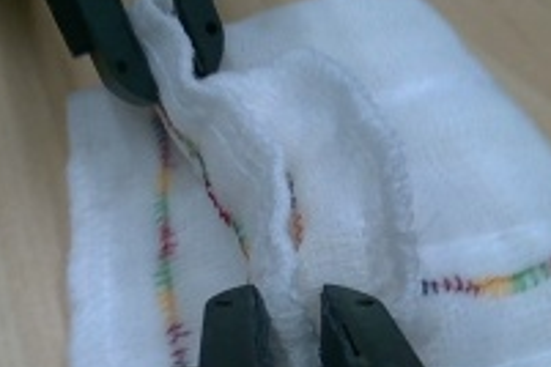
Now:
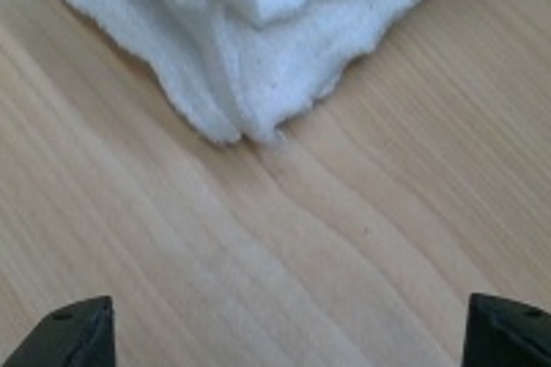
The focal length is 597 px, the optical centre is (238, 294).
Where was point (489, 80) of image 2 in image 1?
out of view
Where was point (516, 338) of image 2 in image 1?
on the gripper
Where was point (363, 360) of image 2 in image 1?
out of view
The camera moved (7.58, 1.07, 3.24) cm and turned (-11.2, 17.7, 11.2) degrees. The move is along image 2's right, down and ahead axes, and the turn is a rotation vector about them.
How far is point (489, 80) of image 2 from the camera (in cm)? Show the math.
Same point in image 1: out of view, so can't triangulate
Depth ≈ 18.5 cm
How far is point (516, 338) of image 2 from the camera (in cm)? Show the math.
Same point in image 1: it moves with the camera, so can't triangulate
Depth ≈ 8.4 cm
